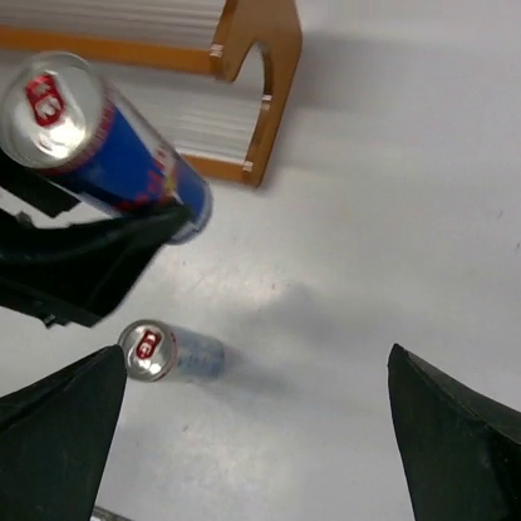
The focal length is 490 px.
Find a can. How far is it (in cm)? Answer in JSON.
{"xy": [64, 124], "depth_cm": 20.4}
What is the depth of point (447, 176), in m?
0.503
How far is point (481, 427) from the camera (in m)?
0.085
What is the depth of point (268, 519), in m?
0.487
